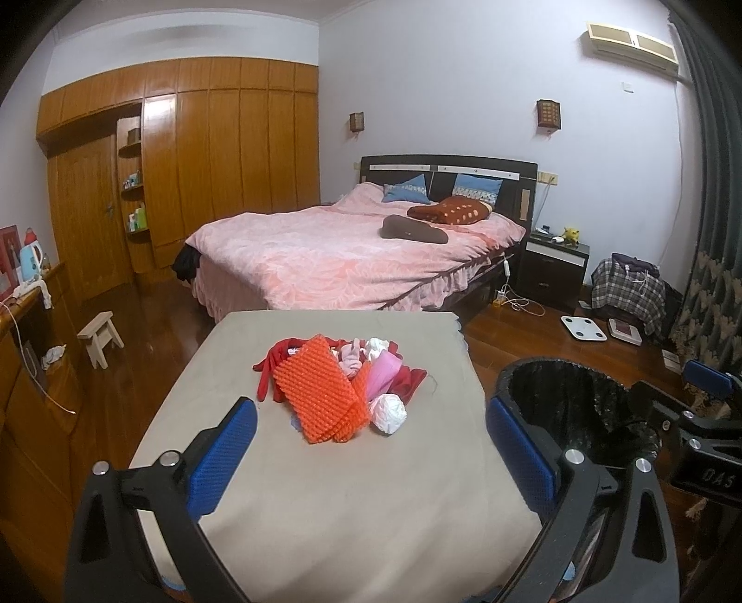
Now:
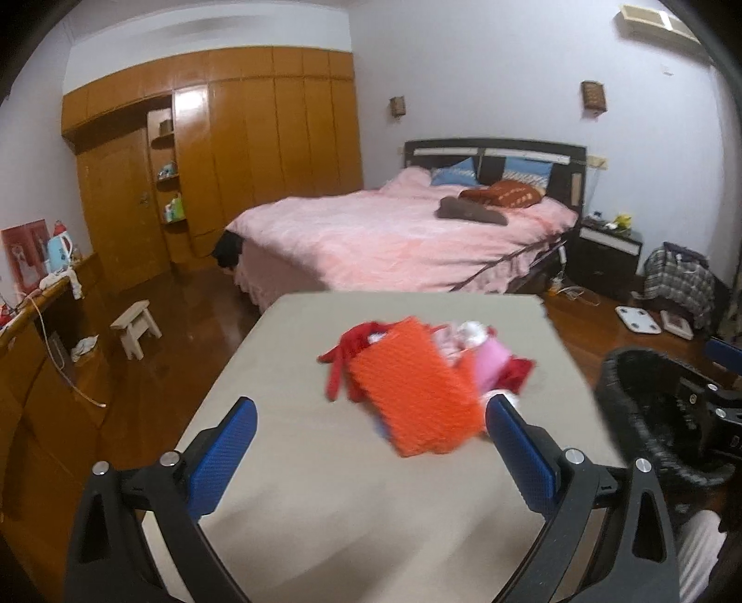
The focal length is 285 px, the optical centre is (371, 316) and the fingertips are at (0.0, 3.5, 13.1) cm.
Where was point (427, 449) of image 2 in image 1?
[327, 438]
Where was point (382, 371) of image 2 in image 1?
[295, 378]
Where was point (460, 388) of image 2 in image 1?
[348, 391]
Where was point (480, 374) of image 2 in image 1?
[372, 381]
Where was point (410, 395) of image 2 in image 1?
[314, 396]
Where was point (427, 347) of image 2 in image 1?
[328, 359]
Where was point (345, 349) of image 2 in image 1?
[271, 360]
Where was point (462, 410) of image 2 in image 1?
[348, 408]
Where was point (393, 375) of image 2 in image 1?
[303, 381]
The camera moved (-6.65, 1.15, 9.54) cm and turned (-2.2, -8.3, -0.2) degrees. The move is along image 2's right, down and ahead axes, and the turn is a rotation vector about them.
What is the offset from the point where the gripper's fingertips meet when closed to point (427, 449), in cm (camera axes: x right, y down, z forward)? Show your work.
In image 1: (327, 438)
Lens distortion: too large to triangulate
Depth by eye ≈ 27.6 cm
Right of the camera ≈ 6.0 cm
Down from the camera ≈ 14.2 cm
From the fingertips = (right, down, depth) − fingertips = (6.0, 14.2, 27.6) − (0.0, 3.5, 13.1) = (6.0, 10.7, 14.5) cm
Would the fingertips close on that exact spot? no
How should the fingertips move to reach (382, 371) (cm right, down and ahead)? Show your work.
In image 1: (295, 378)
Lens distortion: too large to triangulate
Depth by eye ≈ 32.8 cm
Right of the camera ≈ 1.3 cm
Down from the camera ≈ 6.5 cm
From the fingertips = (right, down, depth) − fingertips = (1.3, 6.5, 32.8) − (0.0, 3.5, 13.1) = (1.3, 3.0, 19.7) cm
Would the fingertips close on that exact spot? no
